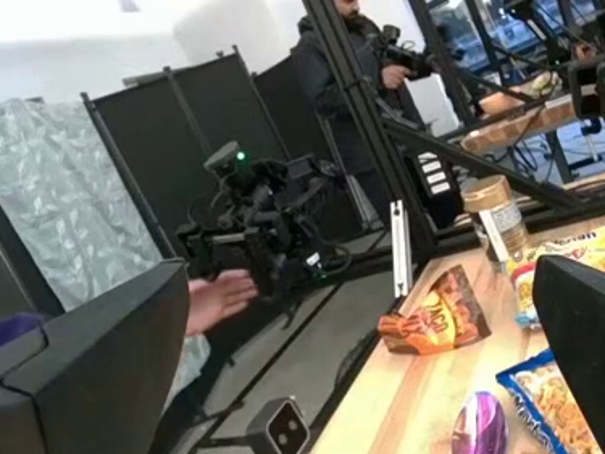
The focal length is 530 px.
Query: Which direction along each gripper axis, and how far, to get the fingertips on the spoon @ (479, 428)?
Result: It needs 100 mm to the right, 232 mm down and 199 mm forward.
